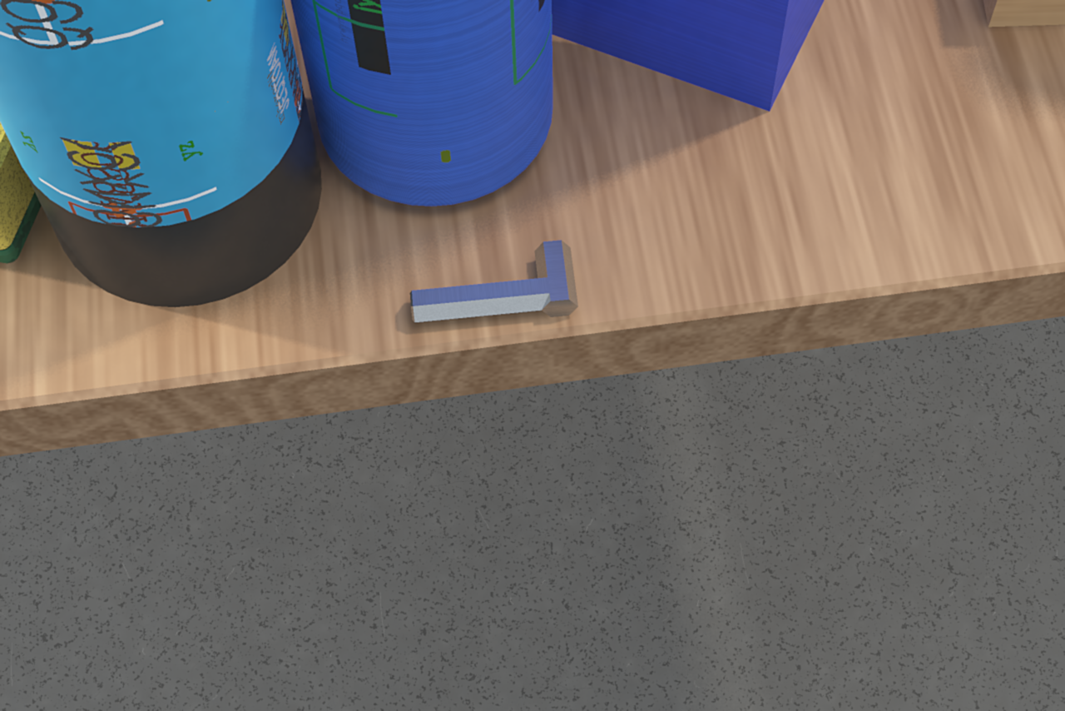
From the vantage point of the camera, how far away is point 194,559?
121.6 centimetres

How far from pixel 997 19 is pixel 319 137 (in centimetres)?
20.1

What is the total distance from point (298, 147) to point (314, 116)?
49 millimetres

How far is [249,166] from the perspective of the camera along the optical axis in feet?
1.396

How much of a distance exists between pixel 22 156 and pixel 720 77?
0.638 feet

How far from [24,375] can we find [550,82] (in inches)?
6.38

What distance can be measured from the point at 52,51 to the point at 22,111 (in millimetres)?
32

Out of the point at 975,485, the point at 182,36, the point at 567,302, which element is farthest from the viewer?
the point at 975,485

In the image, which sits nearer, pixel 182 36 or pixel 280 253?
pixel 182 36

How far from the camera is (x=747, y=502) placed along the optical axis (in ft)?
4.035

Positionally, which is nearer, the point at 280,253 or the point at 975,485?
the point at 280,253

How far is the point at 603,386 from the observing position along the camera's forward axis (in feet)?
4.190

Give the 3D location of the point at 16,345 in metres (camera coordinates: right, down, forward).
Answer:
(-0.139, -0.003, 0.458)

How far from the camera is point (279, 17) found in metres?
0.411

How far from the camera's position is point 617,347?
1.535ft

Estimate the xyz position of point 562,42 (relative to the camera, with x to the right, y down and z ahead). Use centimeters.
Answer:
(0.9, -9.3, 50.4)

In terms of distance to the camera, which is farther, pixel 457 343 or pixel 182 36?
pixel 457 343

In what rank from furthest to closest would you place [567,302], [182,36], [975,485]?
[975,485] > [567,302] > [182,36]

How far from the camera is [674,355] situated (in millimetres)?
477

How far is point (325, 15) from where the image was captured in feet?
1.346

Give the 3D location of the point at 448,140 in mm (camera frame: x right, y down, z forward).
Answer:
(-22, -56, 444)

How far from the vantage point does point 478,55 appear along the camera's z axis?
419 millimetres
